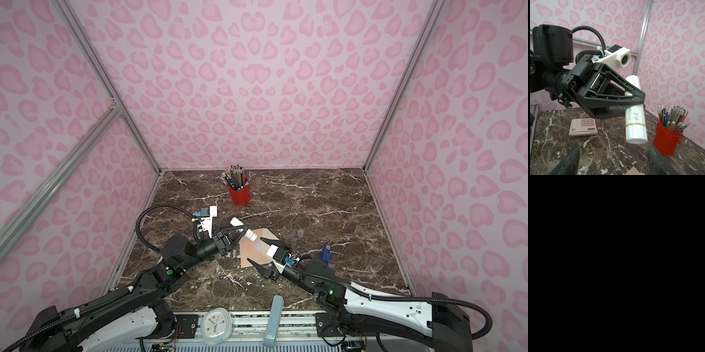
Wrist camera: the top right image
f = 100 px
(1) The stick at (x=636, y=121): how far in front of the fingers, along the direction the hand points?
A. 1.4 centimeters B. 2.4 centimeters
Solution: B
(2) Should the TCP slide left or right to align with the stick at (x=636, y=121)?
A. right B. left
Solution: A
